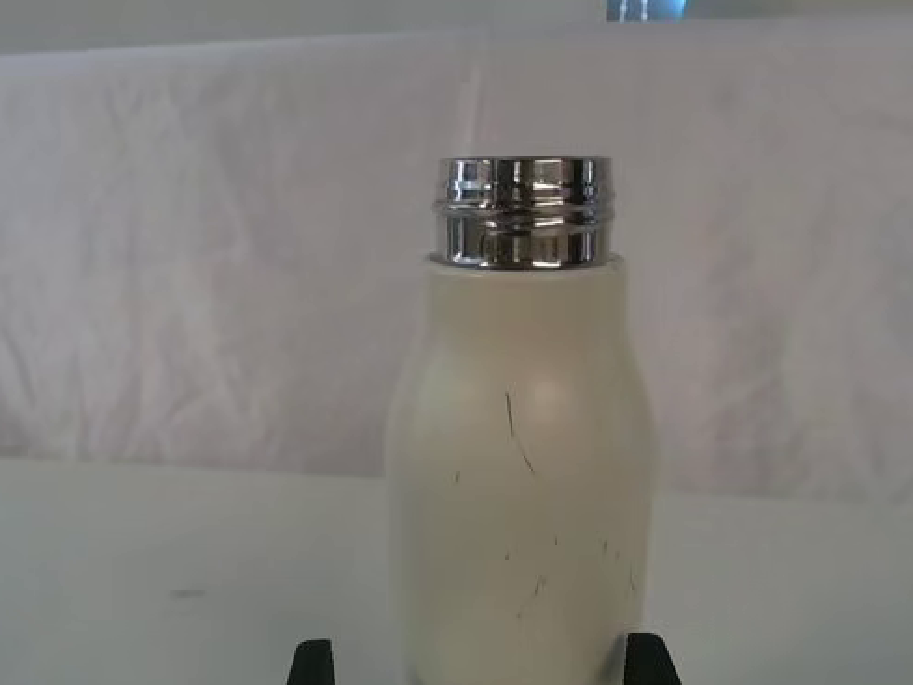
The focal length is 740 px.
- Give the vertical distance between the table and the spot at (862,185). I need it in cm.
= 20.2
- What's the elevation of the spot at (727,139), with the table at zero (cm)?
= 23.3
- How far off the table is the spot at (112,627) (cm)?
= 0.0
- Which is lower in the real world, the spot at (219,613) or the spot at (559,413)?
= spot at (219,613)
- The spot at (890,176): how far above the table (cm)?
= 20.8
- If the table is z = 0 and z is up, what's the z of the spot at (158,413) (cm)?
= 2.3
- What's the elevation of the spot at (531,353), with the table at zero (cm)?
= 18.6
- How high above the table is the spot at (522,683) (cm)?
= 11.2
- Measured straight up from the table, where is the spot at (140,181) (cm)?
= 21.5
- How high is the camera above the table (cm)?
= 22.6
